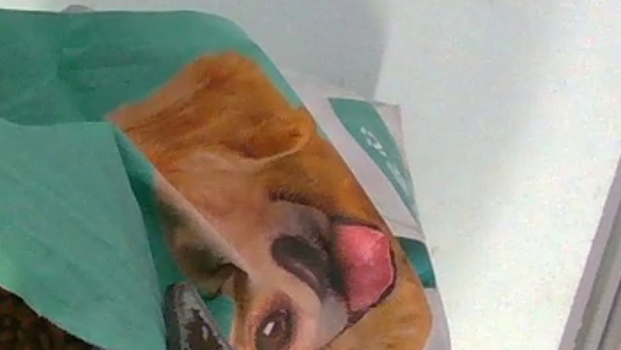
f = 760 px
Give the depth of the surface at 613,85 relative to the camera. Approximately 0.533 m.
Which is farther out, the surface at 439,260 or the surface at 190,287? The surface at 439,260.
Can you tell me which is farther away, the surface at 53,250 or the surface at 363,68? The surface at 363,68.
